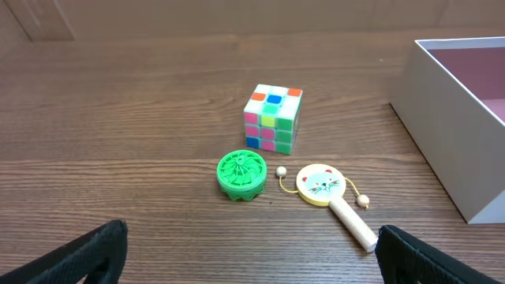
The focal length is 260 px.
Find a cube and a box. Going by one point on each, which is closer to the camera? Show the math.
Cube: pixel (272, 106), depth ≈ 28.2 cm
Box: pixel (447, 102), depth ≈ 25.1 cm
Comparison: 25.1 < 28.2
Closer to the camera: box
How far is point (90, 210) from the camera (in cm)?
26.2
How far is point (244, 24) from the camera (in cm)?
55.8
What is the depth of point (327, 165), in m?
0.281
